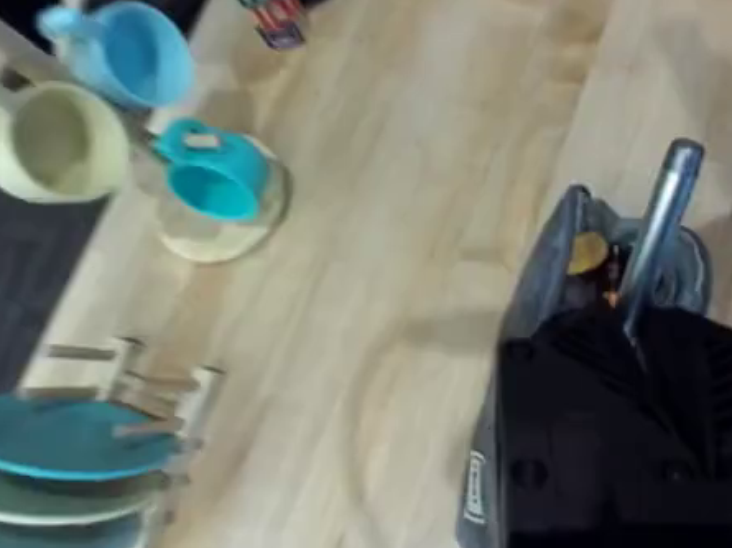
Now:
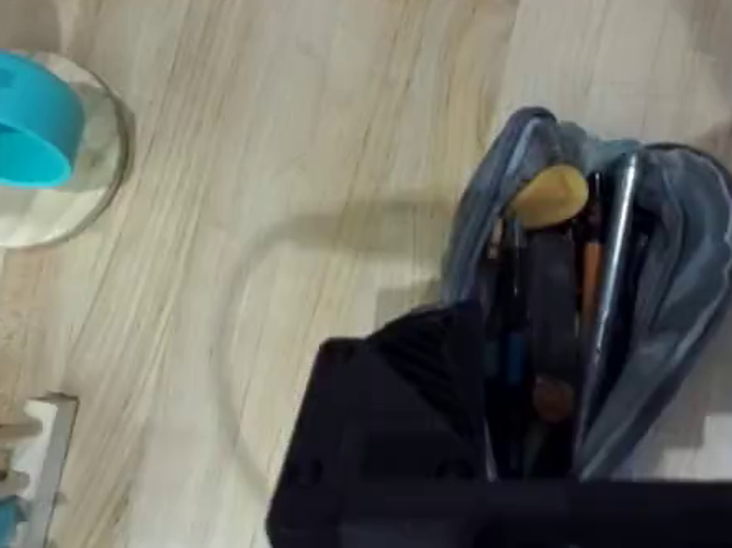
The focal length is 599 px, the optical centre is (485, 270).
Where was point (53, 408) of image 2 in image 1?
[210, 376]
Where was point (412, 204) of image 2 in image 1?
[479, 256]
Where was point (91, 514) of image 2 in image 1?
[220, 460]
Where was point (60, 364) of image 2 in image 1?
[216, 348]
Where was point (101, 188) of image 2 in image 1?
[265, 227]
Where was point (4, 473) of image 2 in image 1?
[167, 418]
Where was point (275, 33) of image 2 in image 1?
[397, 130]
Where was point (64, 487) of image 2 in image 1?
[205, 436]
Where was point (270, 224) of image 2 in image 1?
[376, 261]
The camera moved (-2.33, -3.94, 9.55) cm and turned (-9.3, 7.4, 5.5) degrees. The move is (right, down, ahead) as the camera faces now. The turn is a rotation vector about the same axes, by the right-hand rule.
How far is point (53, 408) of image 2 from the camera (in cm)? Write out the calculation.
In image 1: (210, 376)
Lens distortion: small
Corrected for the turn = (210, 376) rotated by (9.3, -7.4, -5.5) degrees = (124, 312)
Disparity in y = 312 − 408 = -96 px
Pixels from centre = 312 − 270 = 42 px
Depth = (focal length × move down − pixels from centre × move ahead) / disparity = (599 × (-3.94) − 42 × 9.55) / (-96) = (-2360.06 − 401.1) / (-96) = -2761.16 / (-96) = 28.8 cm
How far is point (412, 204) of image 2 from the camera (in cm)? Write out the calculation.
In image 1: (479, 256)
Lens distortion: small
Corrected for the turn = (479, 256) rotated by (9.3, -7.4, -5.5) degrees = (394, 161)
Disparity in y = 161 − 204 = -43 px
Pixels from centre = 161 − 270 = -109 px
Depth = (focal length × move down − pixels from centre × move ahead) / disparity = (599 × (-3.94) − (-109) × 9.55) / (-43) = (-2360.06 − (-1040.95)) / (-43) = -1319.11 / (-43) = 30.7 cm
